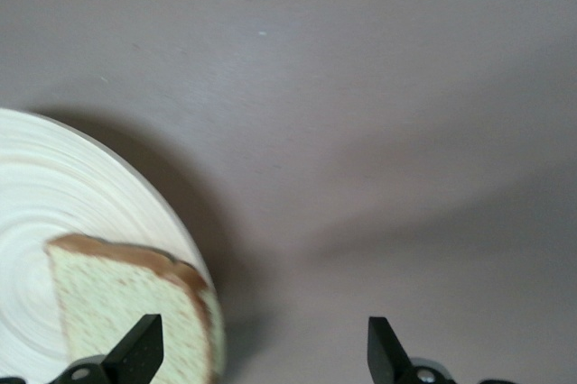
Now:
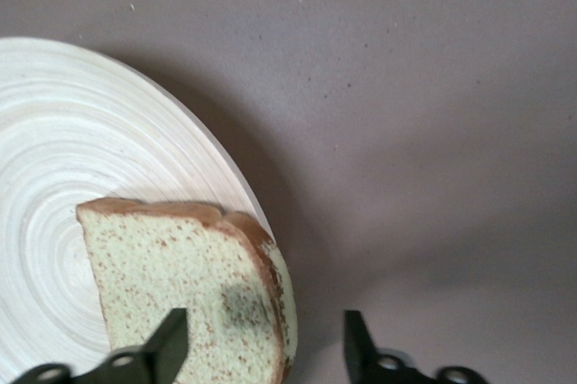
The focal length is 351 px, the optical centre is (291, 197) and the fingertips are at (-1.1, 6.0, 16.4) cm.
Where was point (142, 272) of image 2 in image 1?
[102, 301]
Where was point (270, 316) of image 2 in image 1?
[203, 344]
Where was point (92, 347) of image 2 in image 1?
[49, 355]
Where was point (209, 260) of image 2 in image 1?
[159, 299]
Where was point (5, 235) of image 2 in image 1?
out of view
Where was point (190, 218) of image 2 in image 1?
[145, 267]
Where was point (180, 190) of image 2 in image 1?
[137, 236]
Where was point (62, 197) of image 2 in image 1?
[30, 229]
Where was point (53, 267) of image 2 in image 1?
[16, 286]
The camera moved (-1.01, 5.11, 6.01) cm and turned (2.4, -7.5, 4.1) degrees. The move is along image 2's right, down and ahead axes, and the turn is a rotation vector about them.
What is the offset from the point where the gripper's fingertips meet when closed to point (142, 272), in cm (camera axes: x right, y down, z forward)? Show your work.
Match in image 1: (102, 301)
Lens distortion: small
With the camera's turn undone = (102, 301) rotated by (-2.4, 7.5, -4.1) degrees = (163, 322)
Parallax in y = 322 - 272 = 50 px
Pixels from centre = 322 - 197 = 125 px
Depth = (focal length * move down - pixels from centre * move ahead) / parallax = (351 * 5.11 - 125 * 6.01) / 50 = (1793.61 - 751.25) / 50 = 1042.36 / 50 = 20.8 cm
Right of the camera = (x - centre x) * depth / focal length = (142 - 291) * 20.8 / 351 = -8.8 cm
Down from the camera = (y - centre y) * depth / focal length = (272 - 197) * 20.8 / 351 = 4.4 cm
From the fingertips = (right, down, depth) - fingertips = (-8.8, 4.4, 20.8) - (-1.1, 6.0, 16.4) = (-7.7, -1.6, 4.4) cm
Would the fingertips close on that exact spot? no
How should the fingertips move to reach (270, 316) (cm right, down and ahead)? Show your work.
Match in image 1: (203, 344)
Lens distortion: small
With the camera's turn undone = (203, 344) rotated by (-2.4, 7.5, -4.1) degrees = (260, 362)
Parallax in y = 362 - 316 = 46 px
Pixels from centre = 362 - 197 = 165 px
Depth = (focal length * move down - pixels from centre * move ahead) / parallax = (351 * 5.11 - 165 * 6.01) / 46 = (1793.61 - 991.65) / 46 = 801.96 / 46 = 17.4 cm
Right of the camera = (x - centre x) * depth / focal length = (270 - 291) * 17.4 / 351 = -1.0 cm
Down from the camera = (y - centre y) * depth / focal length = (316 - 197) * 17.4 / 351 = 5.9 cm
From the fingertips = (right, down, depth) - fingertips = (-1.0, 5.9, 17.4) - (-1.1, 6.0, 16.4) = (0.1, -0.1, 1.0) cm
Would the fingertips close on that exact spot? maybe
